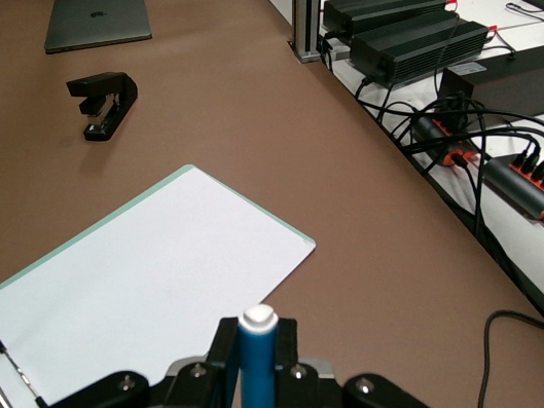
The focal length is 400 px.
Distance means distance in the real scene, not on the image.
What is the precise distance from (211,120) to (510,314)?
1.555 feet

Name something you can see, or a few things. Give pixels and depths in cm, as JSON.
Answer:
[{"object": "marker", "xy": [258, 377], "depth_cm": 15.2}]

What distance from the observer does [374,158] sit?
54.8cm

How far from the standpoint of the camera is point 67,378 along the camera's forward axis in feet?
1.144

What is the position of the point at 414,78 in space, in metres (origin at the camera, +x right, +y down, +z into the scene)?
(0.256, -0.225, 0.699)

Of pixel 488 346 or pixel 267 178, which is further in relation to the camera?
pixel 267 178

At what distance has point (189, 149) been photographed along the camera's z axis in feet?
1.885

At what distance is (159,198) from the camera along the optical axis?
0.504 metres

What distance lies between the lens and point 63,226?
47.7 centimetres

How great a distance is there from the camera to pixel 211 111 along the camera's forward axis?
2.111ft

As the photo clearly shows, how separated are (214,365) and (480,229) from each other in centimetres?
42.8

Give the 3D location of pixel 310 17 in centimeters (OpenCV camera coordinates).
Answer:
(7.1, -34.6, 73.1)

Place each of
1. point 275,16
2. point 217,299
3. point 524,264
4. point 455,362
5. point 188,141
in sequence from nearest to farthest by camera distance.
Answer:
point 455,362
point 217,299
point 524,264
point 188,141
point 275,16

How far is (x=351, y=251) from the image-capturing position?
43.7 centimetres

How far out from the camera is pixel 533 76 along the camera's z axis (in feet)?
1.860

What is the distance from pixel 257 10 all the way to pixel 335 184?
631mm

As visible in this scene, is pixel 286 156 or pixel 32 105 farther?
pixel 32 105

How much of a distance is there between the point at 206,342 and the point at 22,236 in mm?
266
